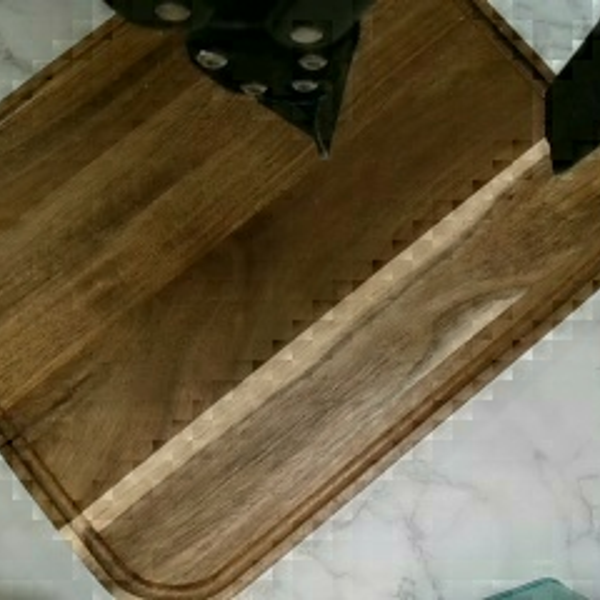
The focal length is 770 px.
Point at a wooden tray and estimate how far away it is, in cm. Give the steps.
Position in the image: (253, 311)
Edge pixels: (93, 30), (419, 438)
Size in pixels = sqrt((419 - 93)^2 + (438 - 30)^2) = 522 px
Physical size ≈ 31.3 cm
Distance from the camera = focal length * physical size / size in pixels = 770 * 31.3 / 522 = 46.2 cm
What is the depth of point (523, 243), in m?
0.455
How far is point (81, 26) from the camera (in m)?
0.474
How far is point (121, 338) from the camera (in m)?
0.446
